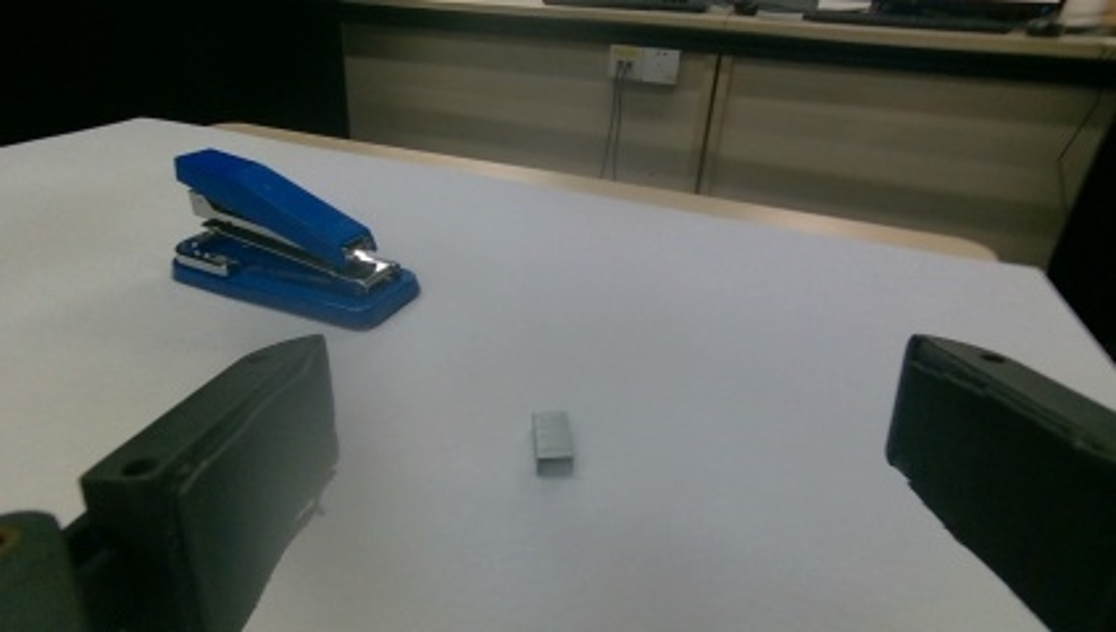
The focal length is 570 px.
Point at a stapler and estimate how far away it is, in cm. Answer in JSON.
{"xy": [280, 254], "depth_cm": 28.7}
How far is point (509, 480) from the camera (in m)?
0.193
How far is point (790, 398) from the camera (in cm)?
23.3
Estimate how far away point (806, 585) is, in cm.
16.2
